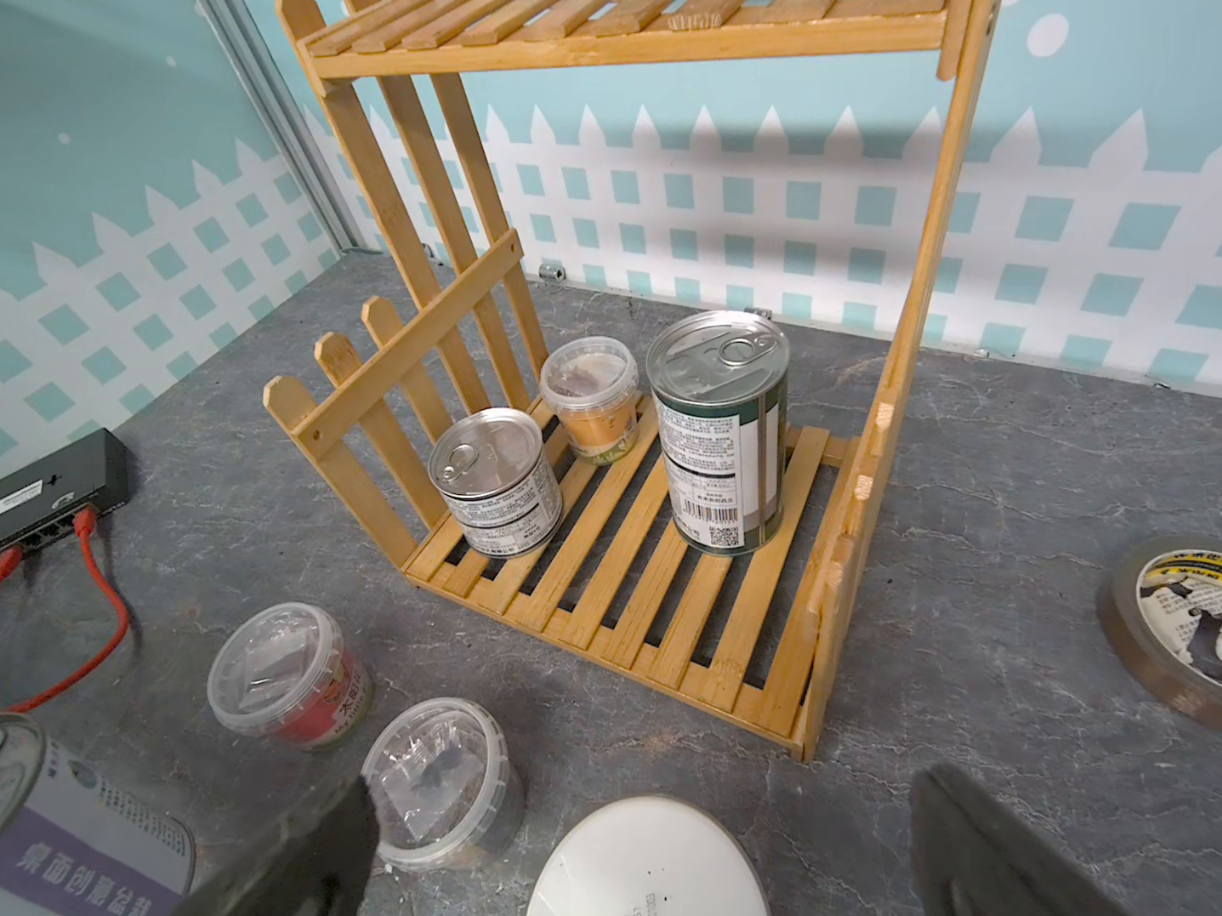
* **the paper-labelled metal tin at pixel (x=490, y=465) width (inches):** 2.7
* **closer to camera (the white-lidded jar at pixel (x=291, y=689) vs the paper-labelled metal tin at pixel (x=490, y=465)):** white-lidded jar
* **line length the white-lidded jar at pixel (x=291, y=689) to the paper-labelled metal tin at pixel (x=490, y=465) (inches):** 6.4
